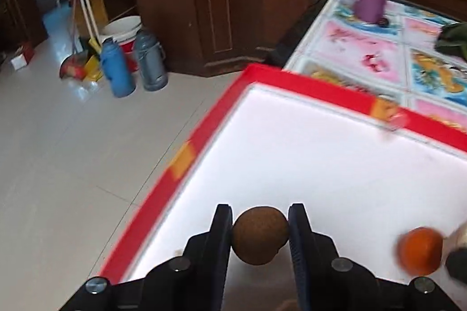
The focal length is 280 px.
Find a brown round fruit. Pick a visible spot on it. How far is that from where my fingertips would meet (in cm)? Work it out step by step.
Where the fingertips would meet: pixel (257, 215), depth ≈ 13.1 cm
Brown round fruit: pixel (259, 234), depth ≈ 10.1 cm
Forward = object depth - fingertip depth = 10.1 - 13.1 = -3.0 cm
Right of the fingertips ≈ 0.1 cm
Down from the fingertips ≈ 0.0 cm
Straight-line distance = √(forward² + right² + down²) = √((-3.0)² + 0.1² + 0.0²) = 3.0 cm
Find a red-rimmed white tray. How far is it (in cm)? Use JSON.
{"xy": [355, 162], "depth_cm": 21.2}
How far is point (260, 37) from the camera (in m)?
1.420
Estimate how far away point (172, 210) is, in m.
0.178
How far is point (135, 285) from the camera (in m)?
0.073
